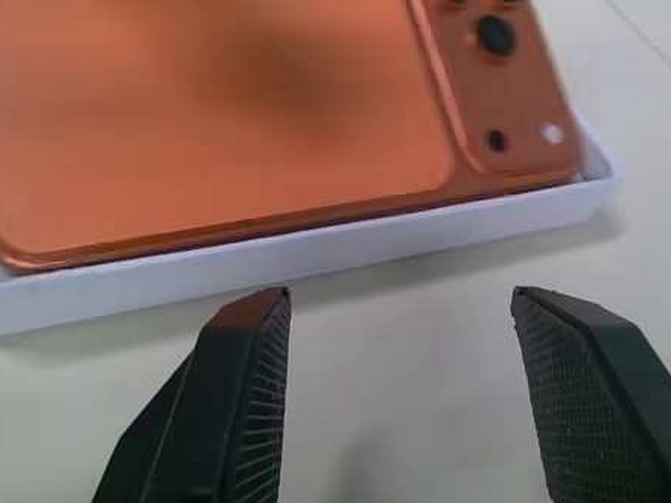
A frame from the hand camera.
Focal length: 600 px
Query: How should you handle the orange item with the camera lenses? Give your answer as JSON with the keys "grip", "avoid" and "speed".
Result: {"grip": "gentle, on the side edges", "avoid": "pressing on the camera lenses", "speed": "slow"}
Query: Calculate the distance from the white box seen at column 283, row 263 to the point at column 550, row 196.
Result: Straight line: 83 millimeters.
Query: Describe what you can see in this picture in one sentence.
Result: An orange phone with a raised camera area lies in a shallow white box on a pale surface, with two black ridged gripper fingers in front of it.
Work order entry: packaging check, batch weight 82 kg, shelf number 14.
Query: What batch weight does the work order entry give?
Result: 82 kg
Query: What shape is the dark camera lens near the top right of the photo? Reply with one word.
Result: Round
